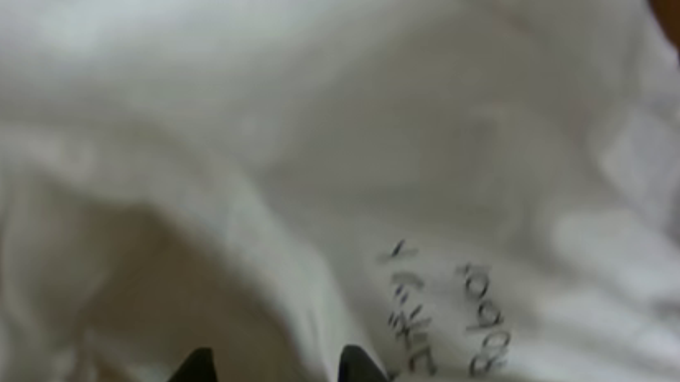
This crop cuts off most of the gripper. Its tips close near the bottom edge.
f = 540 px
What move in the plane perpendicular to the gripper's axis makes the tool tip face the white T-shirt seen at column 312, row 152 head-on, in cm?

right: 1.0 cm, up: 0.5 cm

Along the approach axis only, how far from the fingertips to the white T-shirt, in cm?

9.2 cm

